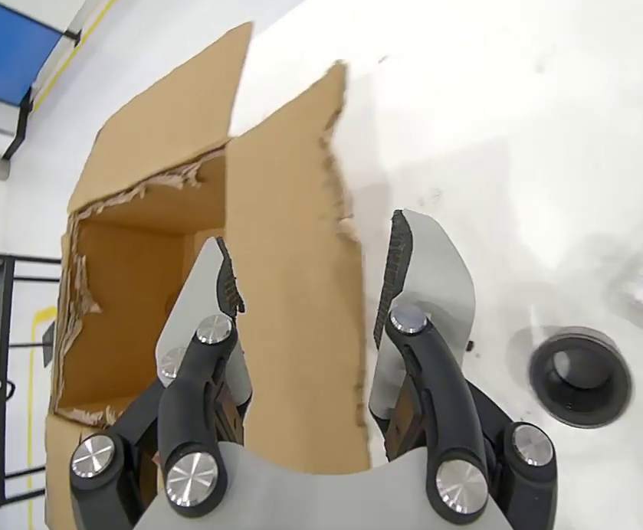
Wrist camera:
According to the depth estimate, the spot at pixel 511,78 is 11 inches from the camera.
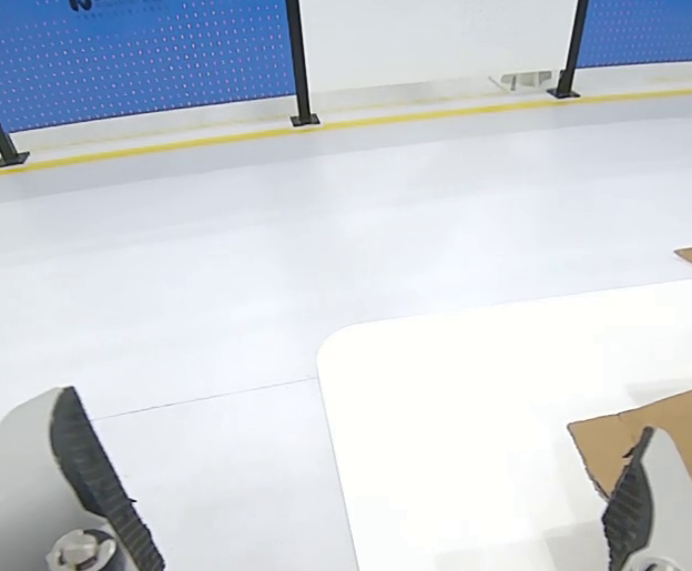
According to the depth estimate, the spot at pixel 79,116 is 106 inches from the camera.
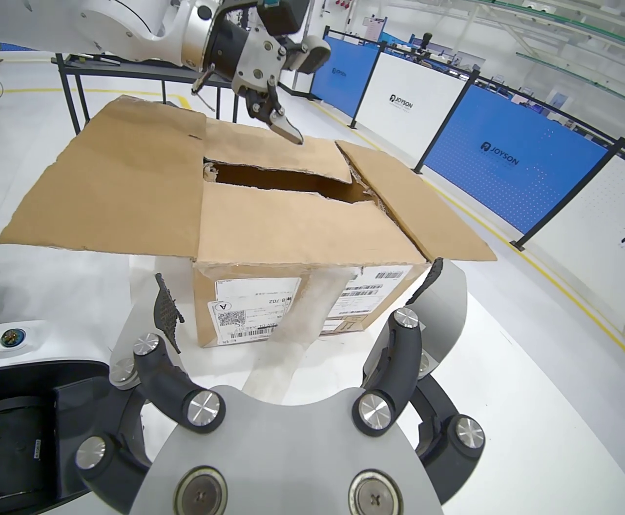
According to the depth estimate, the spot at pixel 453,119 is 100 inches from the camera.
